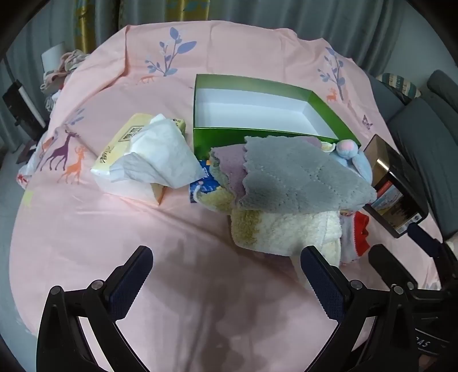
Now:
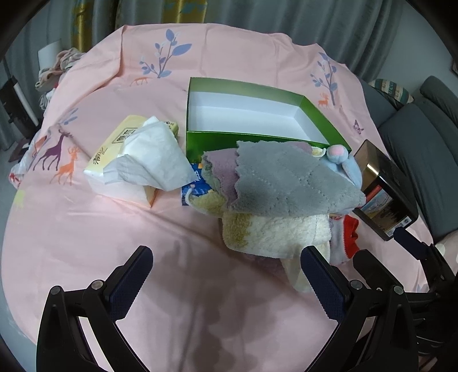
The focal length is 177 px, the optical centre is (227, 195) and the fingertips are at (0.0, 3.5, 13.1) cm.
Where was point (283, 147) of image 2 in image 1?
[293, 142]
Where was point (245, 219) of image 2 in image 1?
[254, 216]
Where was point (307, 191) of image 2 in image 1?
[317, 187]
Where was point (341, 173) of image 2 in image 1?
[351, 168]
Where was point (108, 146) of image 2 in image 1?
[115, 144]
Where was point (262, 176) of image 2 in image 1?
[271, 171]
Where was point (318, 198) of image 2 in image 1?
[329, 193]
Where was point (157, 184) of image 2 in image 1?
[165, 181]
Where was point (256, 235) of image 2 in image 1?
[265, 233]
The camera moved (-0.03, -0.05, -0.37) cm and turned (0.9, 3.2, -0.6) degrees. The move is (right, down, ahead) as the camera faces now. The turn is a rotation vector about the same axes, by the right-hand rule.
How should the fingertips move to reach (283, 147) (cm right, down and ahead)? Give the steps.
Match in image 1: (293, 142)
Lens distortion: small
Without the rotation = (293, 142) rotated by (-0.9, -3.2, 0.6) degrees = (282, 147)
Shift in x = 282 − 283 = -1 px, too small to triangulate
Depth ≈ 16.3 cm
Right of the camera ≈ 5.6 cm
Down from the camera ≈ -4.7 cm
Offset = (right, down, depth) − fingertips = (5.6, -4.7, 16.3) − (0.0, 3.5, 13.1) = (5.6, -8.2, 3.2) cm
Between the fingers? no
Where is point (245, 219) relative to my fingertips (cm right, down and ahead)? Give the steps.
Match in image 1: (254, 216)
Lens distortion: small
Without the rotation = (254, 216) rotated by (-0.9, -3.2, 0.6) degrees = (244, 219)
Shift in x = 244 − 245 = -1 px, too small to triangulate
Depth ≈ 13.8 cm
Right of the camera = (x − centre x) × depth / focal length = (245 − 227) × 13.8 / 177 = 1.4 cm
Down from the camera = (y − centre y) × depth / focal length = (219 − 195) × 13.8 / 177 = 1.9 cm
Offset = (right, down, depth) − fingertips = (1.4, 1.9, 13.8) − (0.0, 3.5, 13.1) = (1.4, -1.6, 0.7) cm
Between the fingers? maybe
